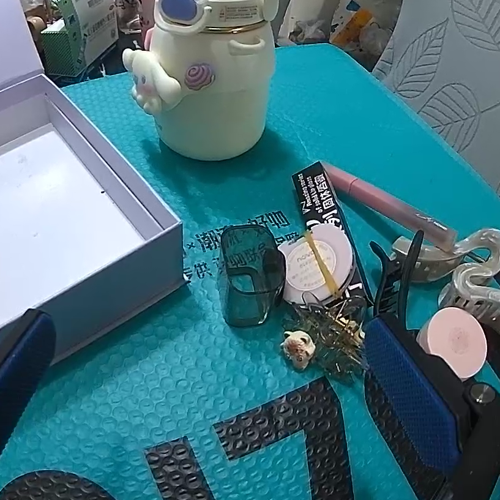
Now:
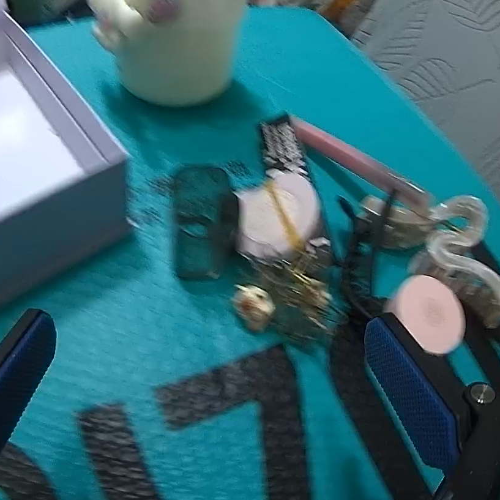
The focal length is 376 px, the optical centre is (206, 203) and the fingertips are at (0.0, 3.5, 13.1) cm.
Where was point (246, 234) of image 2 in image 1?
[289, 283]
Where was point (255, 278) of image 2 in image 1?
[299, 323]
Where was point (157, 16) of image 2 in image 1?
[193, 82]
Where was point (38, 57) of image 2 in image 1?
[79, 119]
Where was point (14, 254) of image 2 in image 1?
[82, 314]
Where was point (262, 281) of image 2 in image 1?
[305, 325]
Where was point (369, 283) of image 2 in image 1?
[401, 317]
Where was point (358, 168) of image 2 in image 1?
[387, 211]
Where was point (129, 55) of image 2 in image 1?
[168, 117]
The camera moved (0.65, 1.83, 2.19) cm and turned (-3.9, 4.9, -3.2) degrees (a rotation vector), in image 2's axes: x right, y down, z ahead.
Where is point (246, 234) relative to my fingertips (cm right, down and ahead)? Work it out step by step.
In image 1: (289, 283)
Lens distortion: too large to triangulate
Depth ≈ 19.2 cm
Right of the camera = (x - centre x) * depth / focal length = (246 - 206) * 19.2 / 376 = 2.0 cm
Down from the camera = (y - centre y) * depth / focal length = (234 - 203) * 19.2 / 376 = 1.6 cm
From the fingertips = (right, down, depth) - fingertips = (2.0, 1.6, 19.2) - (0.0, 3.5, 13.1) = (2.0, -1.9, 6.1) cm
Between the fingers? no
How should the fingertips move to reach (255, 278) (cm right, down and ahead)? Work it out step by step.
In image 1: (299, 323)
Lens distortion: too large to triangulate
Depth ≈ 20.2 cm
Right of the camera = (x - centre x) * depth / focal length = (255 - 206) * 20.2 / 376 = 2.6 cm
Down from the camera = (y - centre y) * depth / focal length = (278 - 203) * 20.2 / 376 = 4.0 cm
From the fingertips = (right, down, depth) - fingertips = (2.6, 4.0, 20.2) - (0.0, 3.5, 13.1) = (2.6, 0.5, 7.1) cm
Between the fingers? no
